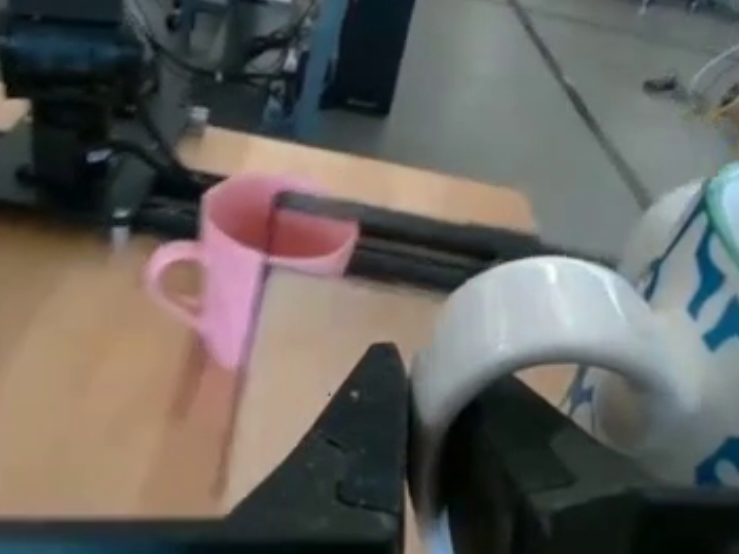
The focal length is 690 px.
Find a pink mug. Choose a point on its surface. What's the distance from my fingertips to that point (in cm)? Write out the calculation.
Where the fingertips would meet: pixel (399, 386), depth ~ 10.9 cm
Pink mug: pixel (276, 234), depth ~ 40.6 cm
Forward = object depth - fingertip depth = 40.6 - 10.9 = 29.7 cm
Right of the fingertips ~ -4.3 cm
Down from the fingertips ~ -3.9 cm
Distance = sqrt(forward**2 + right**2 + down**2) = sqrt(29.7**2 + (-4.3)**2 + (-3.9)**2) = 30.3 cm
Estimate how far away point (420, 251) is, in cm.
54.0
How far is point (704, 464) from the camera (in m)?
0.09
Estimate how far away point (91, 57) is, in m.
0.43
